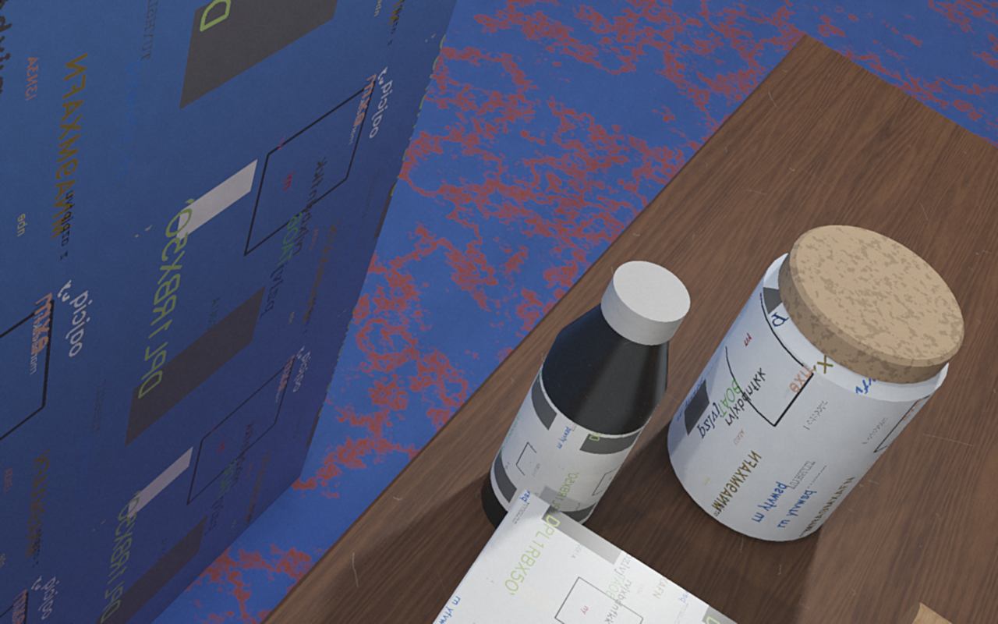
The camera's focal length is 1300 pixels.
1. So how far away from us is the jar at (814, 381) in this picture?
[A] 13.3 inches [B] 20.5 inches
[B] 20.5 inches
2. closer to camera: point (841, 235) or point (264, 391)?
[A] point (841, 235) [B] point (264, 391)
[A] point (841, 235)
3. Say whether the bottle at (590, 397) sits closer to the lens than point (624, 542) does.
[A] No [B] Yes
[B] Yes
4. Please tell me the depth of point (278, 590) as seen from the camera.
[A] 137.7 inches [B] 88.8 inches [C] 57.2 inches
[C] 57.2 inches
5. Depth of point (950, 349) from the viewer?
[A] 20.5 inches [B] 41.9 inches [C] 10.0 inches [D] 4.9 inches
[A] 20.5 inches
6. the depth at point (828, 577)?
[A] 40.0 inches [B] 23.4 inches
[B] 23.4 inches
